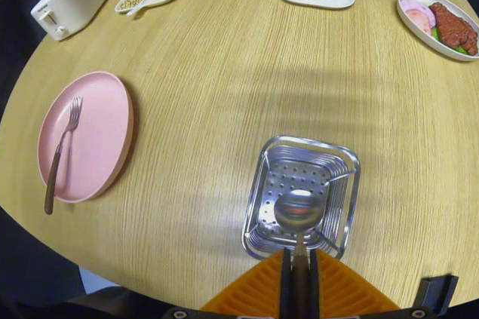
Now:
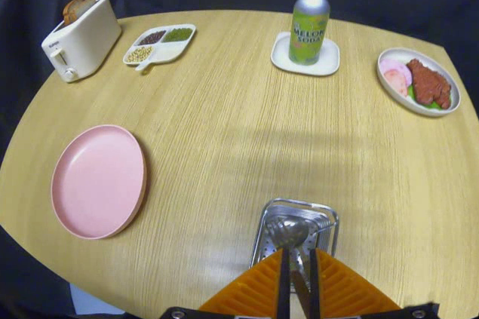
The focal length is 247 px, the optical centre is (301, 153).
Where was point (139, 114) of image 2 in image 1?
[129, 57]
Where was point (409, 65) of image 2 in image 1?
[432, 7]
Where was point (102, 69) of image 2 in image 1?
[94, 21]
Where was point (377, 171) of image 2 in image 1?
[399, 113]
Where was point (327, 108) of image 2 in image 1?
[342, 41]
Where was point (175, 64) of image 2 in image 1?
[170, 5]
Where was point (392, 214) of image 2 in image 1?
[416, 164]
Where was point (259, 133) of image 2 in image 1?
[262, 67]
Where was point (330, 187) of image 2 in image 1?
[346, 125]
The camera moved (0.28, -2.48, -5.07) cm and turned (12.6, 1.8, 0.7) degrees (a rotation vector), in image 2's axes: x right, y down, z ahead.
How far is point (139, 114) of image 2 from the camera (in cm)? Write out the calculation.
Match in image 1: (129, 57)
Lens distortion: too large to triangulate
Depth ~ 37.1 cm
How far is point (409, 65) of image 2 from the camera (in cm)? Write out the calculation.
Match in image 1: (432, 7)
Lens distortion: too large to triangulate
Depth ~ 45.9 cm
